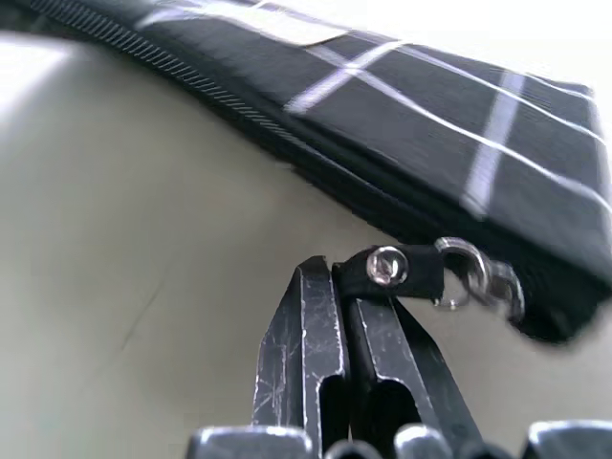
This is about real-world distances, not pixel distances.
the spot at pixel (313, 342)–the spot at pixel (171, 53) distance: 9.4 cm.
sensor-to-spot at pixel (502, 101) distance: 11.6 cm.
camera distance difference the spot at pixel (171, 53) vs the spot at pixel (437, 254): 4.1 cm.
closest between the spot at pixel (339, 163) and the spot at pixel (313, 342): The spot at pixel (313, 342).
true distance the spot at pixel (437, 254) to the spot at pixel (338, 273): 2.0 cm.
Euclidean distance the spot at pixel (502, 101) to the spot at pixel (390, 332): 8.9 cm.
